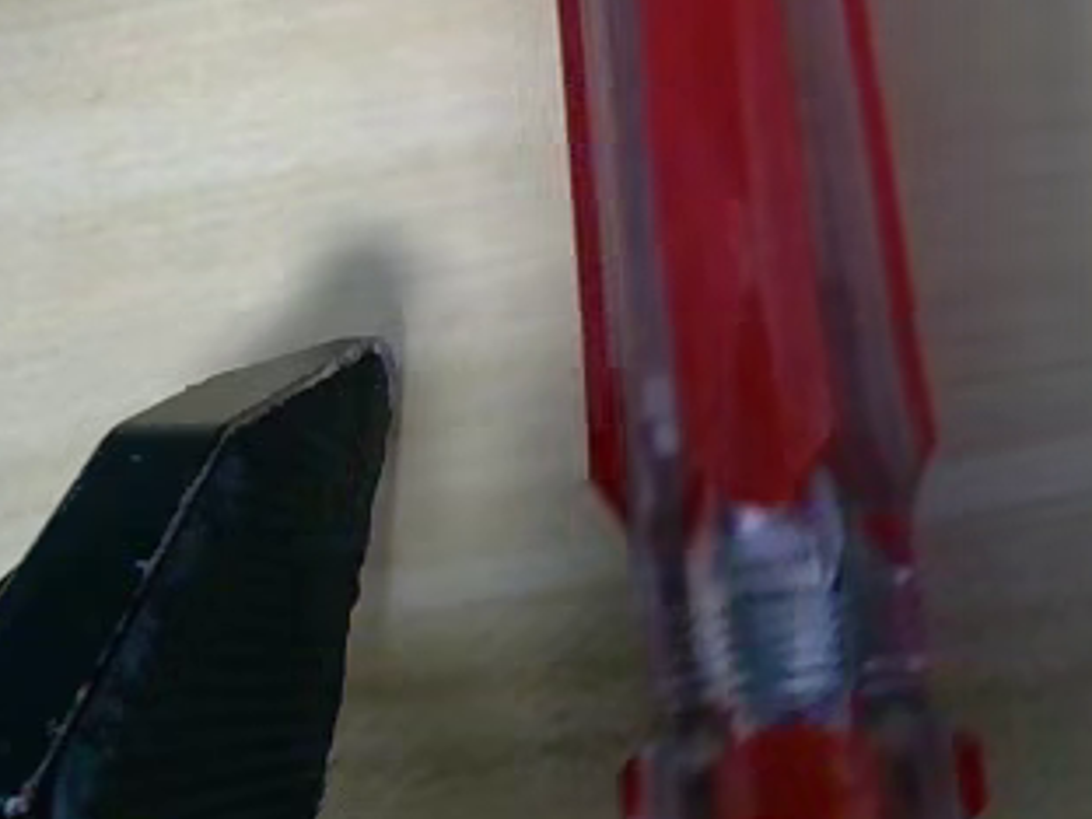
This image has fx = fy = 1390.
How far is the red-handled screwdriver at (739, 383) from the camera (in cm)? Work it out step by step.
True size ≈ 2.3 cm
Edge pixels: (590, 398), (917, 366)
Size in the image = √((917 - 590)² + (398 - 366)²) = 329 px
Distance from the camera = focal length · true size / size in the image = 1390 · 2.3 / 329 = 9.7 cm
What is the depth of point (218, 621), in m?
0.07
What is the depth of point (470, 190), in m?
0.12
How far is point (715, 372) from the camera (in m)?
0.09
